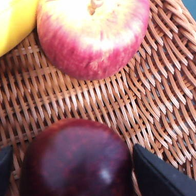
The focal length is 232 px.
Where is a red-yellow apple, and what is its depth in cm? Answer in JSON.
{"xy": [93, 21], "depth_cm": 12.7}
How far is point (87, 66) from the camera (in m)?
0.133
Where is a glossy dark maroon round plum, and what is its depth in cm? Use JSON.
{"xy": [77, 169], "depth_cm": 10.1}
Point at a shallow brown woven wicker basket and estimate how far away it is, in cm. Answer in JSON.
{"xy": [75, 105], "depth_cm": 17.6}
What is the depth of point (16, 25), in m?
0.149
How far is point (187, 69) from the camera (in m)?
0.152
